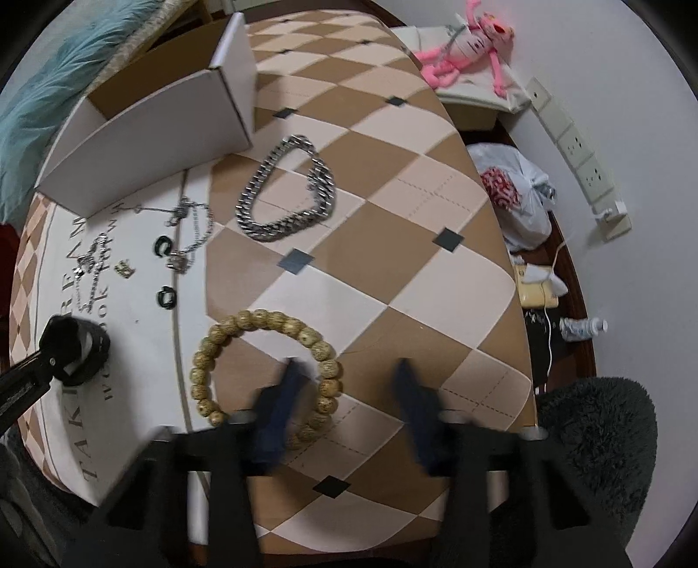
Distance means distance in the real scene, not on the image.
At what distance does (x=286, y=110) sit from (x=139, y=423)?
238 millimetres

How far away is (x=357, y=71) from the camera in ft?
0.56

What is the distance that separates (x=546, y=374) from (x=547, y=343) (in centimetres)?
7.9

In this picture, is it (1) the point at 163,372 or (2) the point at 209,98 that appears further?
(1) the point at 163,372

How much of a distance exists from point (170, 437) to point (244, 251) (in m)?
0.10

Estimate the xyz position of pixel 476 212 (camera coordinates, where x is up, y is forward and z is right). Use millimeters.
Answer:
(50, 141, 77)

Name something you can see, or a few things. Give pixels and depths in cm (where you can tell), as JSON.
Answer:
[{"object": "checkered cloth", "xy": [393, 262], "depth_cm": 13.6}, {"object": "wooden bead bracelet", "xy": [244, 323]}, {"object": "pink plush toy", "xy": [471, 44]}, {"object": "thick silver chain", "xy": [284, 188]}]

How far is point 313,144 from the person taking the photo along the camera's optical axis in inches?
6.01

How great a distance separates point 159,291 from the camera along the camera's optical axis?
5.30 inches

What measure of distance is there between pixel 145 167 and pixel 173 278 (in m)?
0.09

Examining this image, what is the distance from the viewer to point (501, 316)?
5.08 inches

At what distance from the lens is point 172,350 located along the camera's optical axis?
12.8 centimetres

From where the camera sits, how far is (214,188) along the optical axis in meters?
0.15

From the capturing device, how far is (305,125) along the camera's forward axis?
15.7cm

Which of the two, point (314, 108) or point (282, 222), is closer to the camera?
point (282, 222)

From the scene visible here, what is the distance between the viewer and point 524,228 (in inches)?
19.62

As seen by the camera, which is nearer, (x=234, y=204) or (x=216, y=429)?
(x=216, y=429)

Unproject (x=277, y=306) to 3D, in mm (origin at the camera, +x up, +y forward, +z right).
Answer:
(-5, 132, -35)
